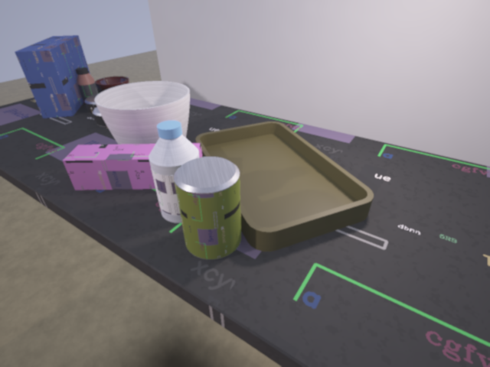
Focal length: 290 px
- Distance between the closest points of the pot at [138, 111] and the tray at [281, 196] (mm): 25 mm
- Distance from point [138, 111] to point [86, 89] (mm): 454 mm
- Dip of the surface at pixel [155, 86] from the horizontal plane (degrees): 83°
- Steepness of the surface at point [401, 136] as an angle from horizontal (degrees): 90°
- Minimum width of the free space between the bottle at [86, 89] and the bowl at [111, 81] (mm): 42 mm
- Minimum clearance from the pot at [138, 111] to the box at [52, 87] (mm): 241 mm
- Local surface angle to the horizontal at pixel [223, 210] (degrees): 90°
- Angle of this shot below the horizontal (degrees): 35°
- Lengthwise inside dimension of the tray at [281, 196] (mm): 294 mm
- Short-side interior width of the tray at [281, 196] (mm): 177 mm
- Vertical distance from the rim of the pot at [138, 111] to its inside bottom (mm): 113 mm
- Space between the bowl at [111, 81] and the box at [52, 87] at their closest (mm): 20 mm
